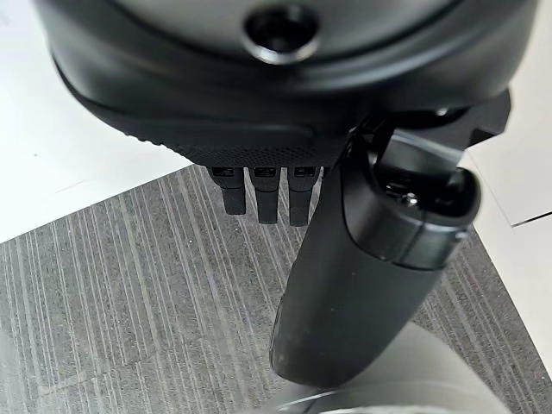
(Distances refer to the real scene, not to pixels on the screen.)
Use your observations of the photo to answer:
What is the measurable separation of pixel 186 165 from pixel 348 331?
645 mm

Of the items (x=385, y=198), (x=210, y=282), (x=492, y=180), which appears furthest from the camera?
(x=210, y=282)

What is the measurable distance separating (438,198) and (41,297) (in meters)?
0.840

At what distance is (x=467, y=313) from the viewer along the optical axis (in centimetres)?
49.1

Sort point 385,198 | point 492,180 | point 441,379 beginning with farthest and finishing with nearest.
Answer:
point 492,180
point 441,379
point 385,198

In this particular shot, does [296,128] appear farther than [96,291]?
No

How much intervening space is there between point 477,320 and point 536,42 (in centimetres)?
44.5

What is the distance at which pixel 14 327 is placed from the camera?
1.950ft

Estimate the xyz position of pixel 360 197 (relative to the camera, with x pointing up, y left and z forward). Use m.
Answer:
(0.004, -0.016, 0.057)

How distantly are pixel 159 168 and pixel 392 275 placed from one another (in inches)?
25.69

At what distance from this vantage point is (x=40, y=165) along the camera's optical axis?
1.586 ft

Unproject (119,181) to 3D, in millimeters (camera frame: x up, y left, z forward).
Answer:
(83, 396, 611)

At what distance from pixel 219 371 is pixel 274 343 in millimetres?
506

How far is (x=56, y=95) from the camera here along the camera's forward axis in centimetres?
36.8

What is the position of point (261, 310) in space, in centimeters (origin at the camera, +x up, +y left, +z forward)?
(-19.5, 5.7, 54.7)

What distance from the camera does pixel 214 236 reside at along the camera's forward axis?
59.5cm

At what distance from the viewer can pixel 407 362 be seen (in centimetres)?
10.7

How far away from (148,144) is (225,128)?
1.827 feet

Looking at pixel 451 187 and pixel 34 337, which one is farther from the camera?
pixel 34 337

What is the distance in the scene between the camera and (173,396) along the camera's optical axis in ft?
1.726

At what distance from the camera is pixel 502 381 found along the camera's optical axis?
46.5 centimetres

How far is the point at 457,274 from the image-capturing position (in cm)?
50.5

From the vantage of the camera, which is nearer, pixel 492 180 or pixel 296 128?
pixel 296 128
